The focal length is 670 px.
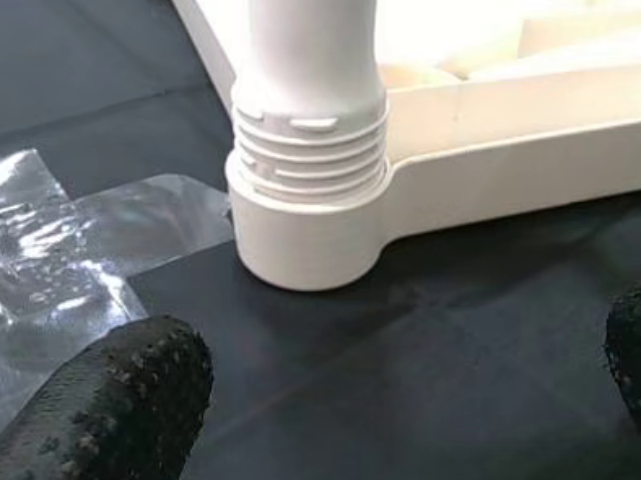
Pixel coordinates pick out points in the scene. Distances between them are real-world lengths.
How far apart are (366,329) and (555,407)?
0.06 metres

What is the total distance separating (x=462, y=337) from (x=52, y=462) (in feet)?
0.51

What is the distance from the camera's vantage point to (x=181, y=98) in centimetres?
32.5

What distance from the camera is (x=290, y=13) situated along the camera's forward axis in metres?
0.17

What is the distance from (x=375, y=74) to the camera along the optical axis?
0.633 ft

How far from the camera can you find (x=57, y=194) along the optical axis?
260 millimetres

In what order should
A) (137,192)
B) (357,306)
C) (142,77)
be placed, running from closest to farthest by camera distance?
(357,306) → (137,192) → (142,77)

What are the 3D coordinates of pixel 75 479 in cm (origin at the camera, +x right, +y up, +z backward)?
(-2.3, -2.2, -6.1)

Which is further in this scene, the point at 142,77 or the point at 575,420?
the point at 142,77

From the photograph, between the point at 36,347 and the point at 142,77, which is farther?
the point at 142,77

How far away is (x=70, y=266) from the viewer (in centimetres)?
22.6

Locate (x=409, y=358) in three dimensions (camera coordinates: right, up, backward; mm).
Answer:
(26, -35, -193)

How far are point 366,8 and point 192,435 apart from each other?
127 millimetres

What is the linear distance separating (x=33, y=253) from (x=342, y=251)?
10.7cm

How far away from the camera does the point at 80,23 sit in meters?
0.40

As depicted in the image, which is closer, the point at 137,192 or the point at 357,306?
the point at 357,306

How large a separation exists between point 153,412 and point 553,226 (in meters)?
0.20

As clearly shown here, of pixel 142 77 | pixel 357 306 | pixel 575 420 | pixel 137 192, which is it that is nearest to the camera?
pixel 575 420

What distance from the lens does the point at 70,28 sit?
0.39m

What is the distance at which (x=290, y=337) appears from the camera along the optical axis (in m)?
0.20

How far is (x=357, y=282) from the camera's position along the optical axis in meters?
0.22

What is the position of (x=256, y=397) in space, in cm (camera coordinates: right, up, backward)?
(-1.8, -4.4, -18.2)

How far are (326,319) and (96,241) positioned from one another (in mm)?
89
